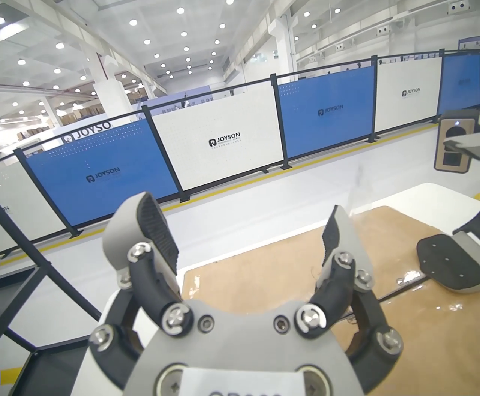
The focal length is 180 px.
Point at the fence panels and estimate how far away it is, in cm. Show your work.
Pixel: (217, 150)
Endpoints: (168, 155), (278, 120)
Size in pixels = sqrt((278 - 168)^2 + (155 - 120)^2) = 115 px
Real size: about 148.6 cm
Distance = focal length * real size / size in pixels = 180 * 148.6 / 115 = 232.6 cm
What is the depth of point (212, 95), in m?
2.193
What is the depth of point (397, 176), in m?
1.798
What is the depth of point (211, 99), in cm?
215.5
